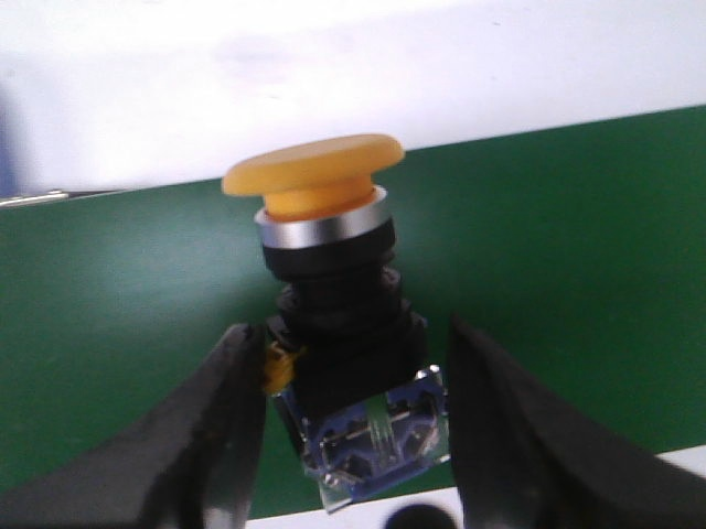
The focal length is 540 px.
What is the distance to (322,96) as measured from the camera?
0.296m

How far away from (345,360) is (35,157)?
250 mm

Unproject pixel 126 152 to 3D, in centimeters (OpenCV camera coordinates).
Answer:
(-12.2, -4.7, 29.3)

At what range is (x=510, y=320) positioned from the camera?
0.790 ft

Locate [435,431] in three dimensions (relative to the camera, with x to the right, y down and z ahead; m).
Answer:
(0.020, 0.046, 0.131)

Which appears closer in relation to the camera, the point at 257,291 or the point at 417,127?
the point at 257,291

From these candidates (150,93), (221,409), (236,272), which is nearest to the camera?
(221,409)

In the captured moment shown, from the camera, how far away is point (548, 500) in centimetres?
7.3

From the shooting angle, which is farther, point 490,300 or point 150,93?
point 150,93

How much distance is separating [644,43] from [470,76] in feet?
0.331

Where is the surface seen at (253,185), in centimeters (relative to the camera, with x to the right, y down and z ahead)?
(-2.1, -1.2, 11.5)

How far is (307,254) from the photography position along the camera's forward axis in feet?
0.373

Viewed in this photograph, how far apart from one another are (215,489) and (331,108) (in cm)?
23.9

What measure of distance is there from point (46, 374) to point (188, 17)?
0.189 m

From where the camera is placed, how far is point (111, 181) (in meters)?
0.293

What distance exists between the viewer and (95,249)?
0.228m

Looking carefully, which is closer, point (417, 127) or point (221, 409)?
point (221, 409)

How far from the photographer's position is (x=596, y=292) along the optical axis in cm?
24.2

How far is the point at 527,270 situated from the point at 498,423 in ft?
0.509

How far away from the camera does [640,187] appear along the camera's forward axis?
0.785ft

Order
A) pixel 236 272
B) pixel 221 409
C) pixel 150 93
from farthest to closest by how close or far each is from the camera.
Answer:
pixel 150 93 > pixel 236 272 > pixel 221 409

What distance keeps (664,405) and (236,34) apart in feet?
0.920

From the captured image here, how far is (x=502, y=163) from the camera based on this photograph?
234 mm
